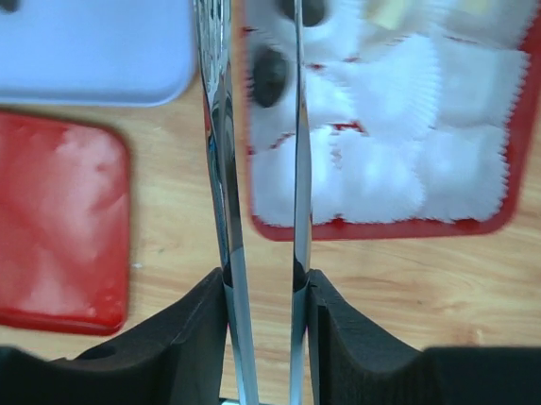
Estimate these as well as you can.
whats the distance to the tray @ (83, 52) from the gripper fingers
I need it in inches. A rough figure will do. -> 9 inches
